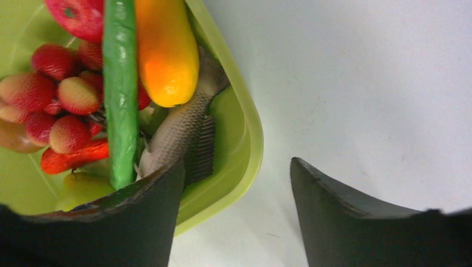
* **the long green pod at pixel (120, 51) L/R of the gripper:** left
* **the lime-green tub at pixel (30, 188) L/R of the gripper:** left
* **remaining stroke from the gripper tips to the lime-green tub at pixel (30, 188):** 0.066 metres
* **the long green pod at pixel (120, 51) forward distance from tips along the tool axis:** 0.091 metres
